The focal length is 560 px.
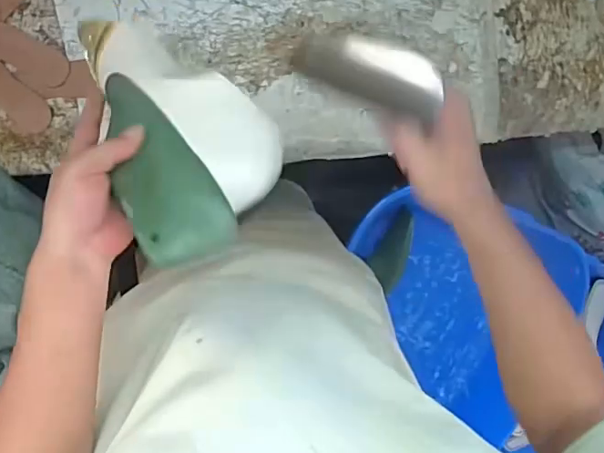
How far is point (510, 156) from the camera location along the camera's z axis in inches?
49.01

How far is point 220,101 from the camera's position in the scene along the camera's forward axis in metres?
0.435

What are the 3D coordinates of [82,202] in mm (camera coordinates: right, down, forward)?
(-163, -17, 397)

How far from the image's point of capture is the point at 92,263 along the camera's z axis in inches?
16.10

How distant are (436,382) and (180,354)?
83.3 centimetres

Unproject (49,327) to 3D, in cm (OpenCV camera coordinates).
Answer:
(-18.4, 8.1, 38.9)

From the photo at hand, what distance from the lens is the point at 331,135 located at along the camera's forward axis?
0.717 m

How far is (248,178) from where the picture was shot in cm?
43.6

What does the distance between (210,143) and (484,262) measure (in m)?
0.244

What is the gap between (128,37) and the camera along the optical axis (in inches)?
18.20

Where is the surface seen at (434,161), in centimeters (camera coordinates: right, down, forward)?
(10.3, -4.4, 42.0)

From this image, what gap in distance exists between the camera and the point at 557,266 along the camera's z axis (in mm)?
996

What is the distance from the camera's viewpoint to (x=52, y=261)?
394 mm

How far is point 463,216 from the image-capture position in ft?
1.426
